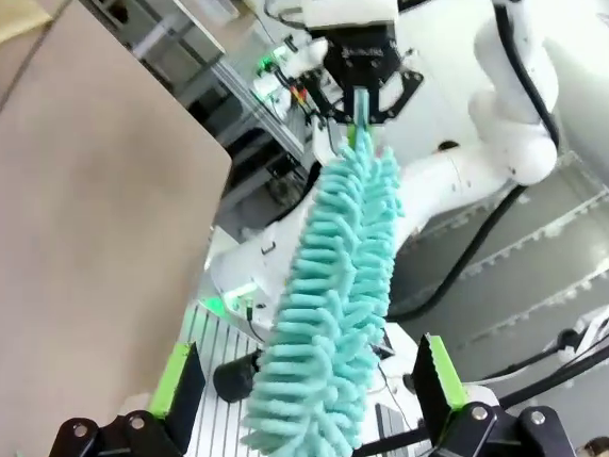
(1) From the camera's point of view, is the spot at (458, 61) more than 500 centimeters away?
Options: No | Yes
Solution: No
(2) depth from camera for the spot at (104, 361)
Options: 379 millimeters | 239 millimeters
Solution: 379 millimeters
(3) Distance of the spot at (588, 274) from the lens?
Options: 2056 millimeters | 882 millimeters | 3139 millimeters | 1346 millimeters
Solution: 2056 millimeters
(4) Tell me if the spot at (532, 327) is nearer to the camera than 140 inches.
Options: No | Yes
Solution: Yes
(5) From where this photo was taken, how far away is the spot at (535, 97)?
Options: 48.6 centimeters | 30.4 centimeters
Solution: 48.6 centimeters
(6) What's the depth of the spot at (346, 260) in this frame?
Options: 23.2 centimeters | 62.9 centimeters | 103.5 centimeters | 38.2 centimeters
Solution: 23.2 centimeters
